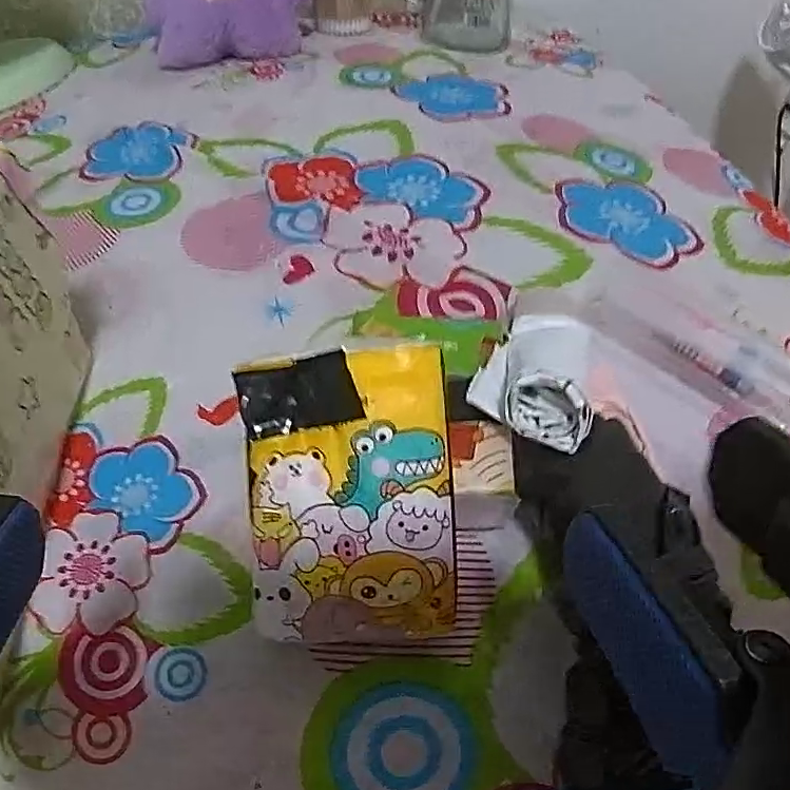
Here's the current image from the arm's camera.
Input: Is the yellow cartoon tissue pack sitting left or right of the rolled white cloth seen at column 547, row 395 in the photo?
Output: Left.
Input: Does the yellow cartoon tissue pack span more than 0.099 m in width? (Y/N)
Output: N.
